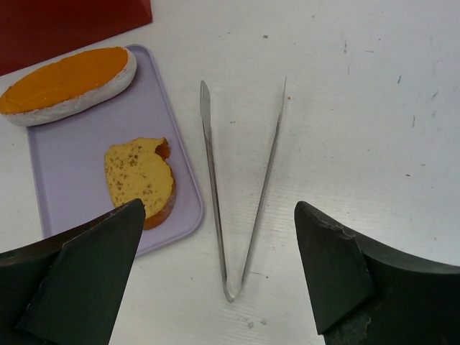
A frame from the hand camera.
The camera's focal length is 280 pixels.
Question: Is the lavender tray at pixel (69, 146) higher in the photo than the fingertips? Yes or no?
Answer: yes

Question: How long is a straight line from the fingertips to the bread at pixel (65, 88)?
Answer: roughly 356 mm

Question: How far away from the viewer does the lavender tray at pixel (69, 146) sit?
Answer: roughly 415 mm

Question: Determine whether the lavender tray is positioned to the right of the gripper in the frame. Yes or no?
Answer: no

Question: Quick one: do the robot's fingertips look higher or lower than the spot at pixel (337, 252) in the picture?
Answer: higher

